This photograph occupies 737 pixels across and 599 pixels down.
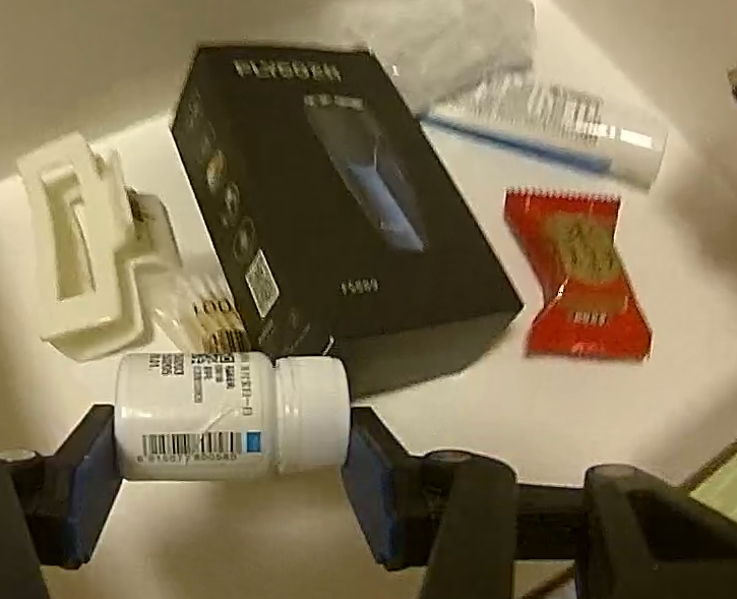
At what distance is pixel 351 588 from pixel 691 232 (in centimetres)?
21.4

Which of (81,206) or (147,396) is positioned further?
(81,206)

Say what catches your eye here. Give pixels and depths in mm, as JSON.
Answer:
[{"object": "white pill bottle", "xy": [232, 415], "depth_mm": 143}, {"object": "white clip", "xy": [84, 250], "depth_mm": 264}, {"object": "white tube", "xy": [557, 123], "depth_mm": 319}, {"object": "black carton", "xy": [333, 210], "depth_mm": 238}, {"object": "red sachet", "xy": [582, 271], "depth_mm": 279}]

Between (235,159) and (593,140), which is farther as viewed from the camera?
(593,140)

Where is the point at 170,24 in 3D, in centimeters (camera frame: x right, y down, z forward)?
(-7.9, -11.2, 28.7)

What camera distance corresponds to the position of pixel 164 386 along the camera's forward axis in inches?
5.60

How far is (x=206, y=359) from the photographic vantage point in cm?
14.9

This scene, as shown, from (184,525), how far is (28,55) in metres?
0.185

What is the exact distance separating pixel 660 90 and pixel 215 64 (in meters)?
0.225

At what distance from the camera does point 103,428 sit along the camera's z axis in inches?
5.23

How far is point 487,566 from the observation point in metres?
0.079

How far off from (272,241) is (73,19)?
123 millimetres

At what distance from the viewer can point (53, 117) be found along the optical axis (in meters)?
0.292

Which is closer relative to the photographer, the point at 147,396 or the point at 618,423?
the point at 147,396

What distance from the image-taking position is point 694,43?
1.039ft

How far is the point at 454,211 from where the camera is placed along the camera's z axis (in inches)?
10.48

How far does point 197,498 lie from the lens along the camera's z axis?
0.826 feet

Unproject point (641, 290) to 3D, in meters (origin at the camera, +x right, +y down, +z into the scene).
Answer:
(0.117, -0.002, 0.309)
